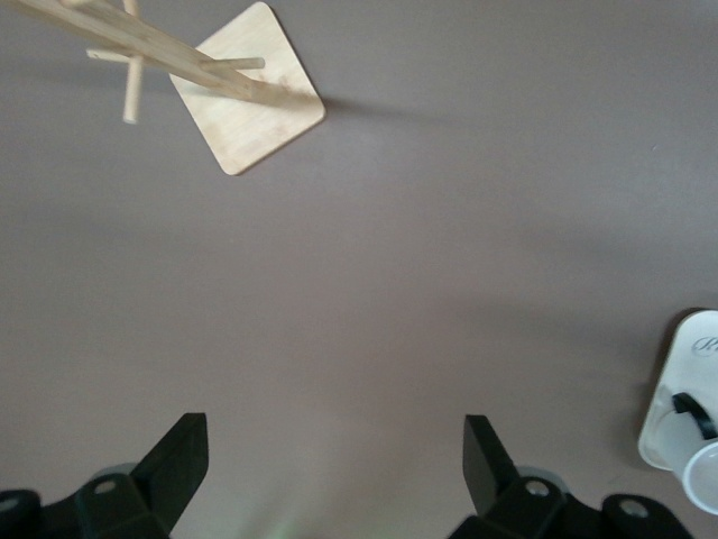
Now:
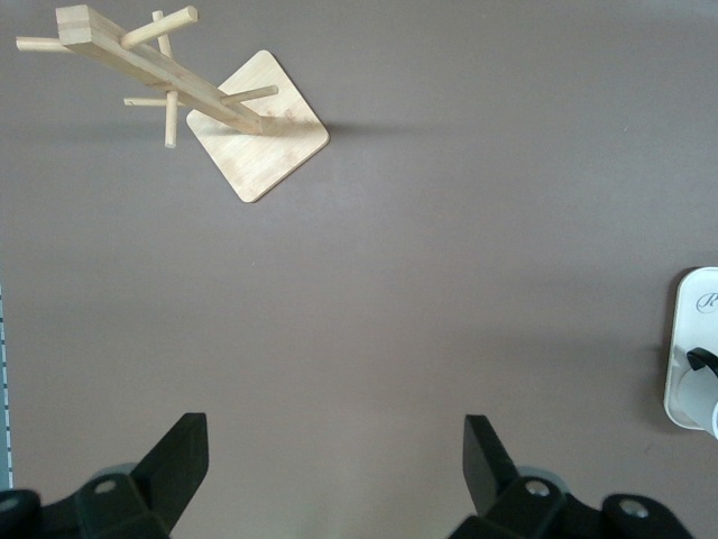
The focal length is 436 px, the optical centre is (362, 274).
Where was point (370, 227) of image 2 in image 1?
[360, 219]
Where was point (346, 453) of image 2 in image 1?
[309, 443]
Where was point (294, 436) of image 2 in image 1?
[259, 420]
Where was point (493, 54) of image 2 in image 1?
[521, 41]
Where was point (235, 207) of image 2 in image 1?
[215, 177]
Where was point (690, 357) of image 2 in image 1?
[675, 400]
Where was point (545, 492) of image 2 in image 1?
on the gripper
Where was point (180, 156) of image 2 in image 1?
[159, 112]
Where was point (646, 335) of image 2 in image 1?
[634, 369]
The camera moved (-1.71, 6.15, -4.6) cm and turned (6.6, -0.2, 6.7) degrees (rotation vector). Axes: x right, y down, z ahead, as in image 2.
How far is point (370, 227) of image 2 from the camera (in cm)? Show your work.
Match in image 1: (360, 219)
Lens distortion: small
With the camera's turn undone = (360, 219) rotated by (-6.6, 0.2, -6.7) degrees = (358, 270)
Disparity in y = 270 - 227 = 43 px
Pixels from centre = 270 - 274 = -4 px
Depth = (focal length × move down - pixels from centre × move ahead) / disparity = (436 × 6.15 - (-4) × (-4.6)) / 43 = (2681.4 - 18.4) / 43 = 2663 / 43 = 61.9 cm
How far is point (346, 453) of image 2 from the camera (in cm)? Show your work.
Match in image 1: (309, 443)
Lens distortion: small
With the camera's turn undone = (309, 443) rotated by (-6.6, 0.2, -6.7) degrees = (332, 509)
Disparity in y = 509 - 453 = 56 px
Pixels from centre = 509 - 274 = 235 px
Depth = (focal length × move down - pixels from centre × move ahead) / disparity = (436 × 6.15 - 235 × (-4.6)) / 56 = (2681.4 - (-1081)) / 56 = 3762.4 / 56 = 67.2 cm
